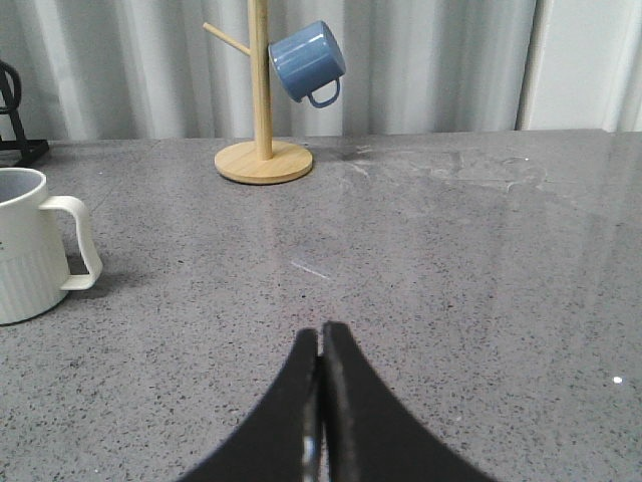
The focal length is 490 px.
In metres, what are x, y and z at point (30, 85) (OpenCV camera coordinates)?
(-0.417, -0.208, 0.723)

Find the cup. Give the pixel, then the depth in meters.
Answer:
[30,256], 0.357 meters

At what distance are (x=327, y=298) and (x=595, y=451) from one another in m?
0.20

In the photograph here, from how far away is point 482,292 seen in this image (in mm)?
396

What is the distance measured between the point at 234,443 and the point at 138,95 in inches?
29.79

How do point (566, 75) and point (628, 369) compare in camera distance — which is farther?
point (566, 75)

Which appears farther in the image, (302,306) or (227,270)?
(227,270)

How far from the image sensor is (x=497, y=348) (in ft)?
1.11

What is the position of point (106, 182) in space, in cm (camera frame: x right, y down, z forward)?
(-25.8, -5.8, 60.8)

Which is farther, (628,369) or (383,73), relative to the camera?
(383,73)

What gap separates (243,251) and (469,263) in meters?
0.20

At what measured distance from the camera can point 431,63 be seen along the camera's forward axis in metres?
0.73

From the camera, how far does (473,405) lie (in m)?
0.30

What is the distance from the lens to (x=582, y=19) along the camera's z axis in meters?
0.68

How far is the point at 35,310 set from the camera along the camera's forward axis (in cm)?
37.4

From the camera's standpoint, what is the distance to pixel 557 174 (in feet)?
1.99

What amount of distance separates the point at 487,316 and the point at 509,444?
11.2 centimetres

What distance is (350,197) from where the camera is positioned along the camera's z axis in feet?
1.84
